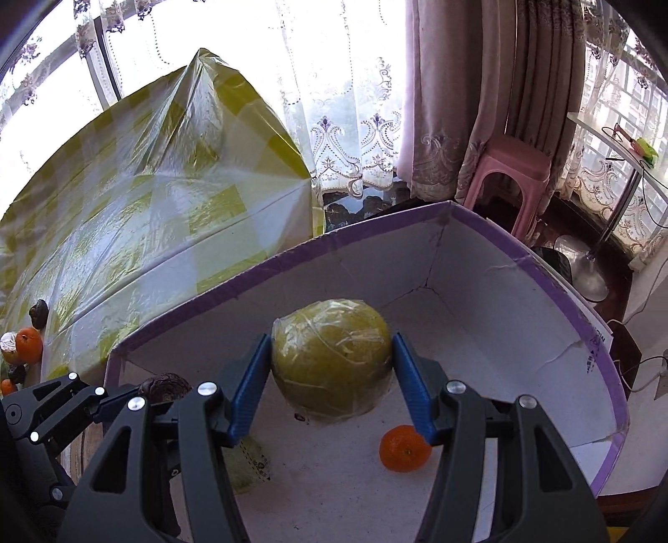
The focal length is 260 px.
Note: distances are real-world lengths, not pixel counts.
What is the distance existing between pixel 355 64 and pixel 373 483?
991 millimetres

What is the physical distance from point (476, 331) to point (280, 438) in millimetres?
209

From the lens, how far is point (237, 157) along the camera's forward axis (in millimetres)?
240

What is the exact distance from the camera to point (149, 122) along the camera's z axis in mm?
352

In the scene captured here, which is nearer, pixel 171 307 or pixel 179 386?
pixel 179 386

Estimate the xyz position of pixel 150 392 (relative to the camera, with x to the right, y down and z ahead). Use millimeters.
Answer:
(-109, 70, 113)

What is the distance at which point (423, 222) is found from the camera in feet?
0.62

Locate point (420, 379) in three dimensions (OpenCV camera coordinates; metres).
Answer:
(0.031, 0.037, 0.082)

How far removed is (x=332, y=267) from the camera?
0.19 metres

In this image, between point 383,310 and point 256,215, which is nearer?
point 256,215

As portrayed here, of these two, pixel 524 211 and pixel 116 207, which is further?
pixel 524 211

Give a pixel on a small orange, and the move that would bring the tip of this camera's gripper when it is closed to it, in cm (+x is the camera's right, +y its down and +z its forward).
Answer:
(403,448), offset (5.1, 9.0, 2.3)

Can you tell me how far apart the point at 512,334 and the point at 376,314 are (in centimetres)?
15.1

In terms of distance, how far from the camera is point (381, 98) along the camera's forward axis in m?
0.77

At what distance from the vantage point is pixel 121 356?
13.5cm

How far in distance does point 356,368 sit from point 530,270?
14.8cm

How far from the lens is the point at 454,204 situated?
0.592 feet

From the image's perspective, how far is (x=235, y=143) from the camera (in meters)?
0.23
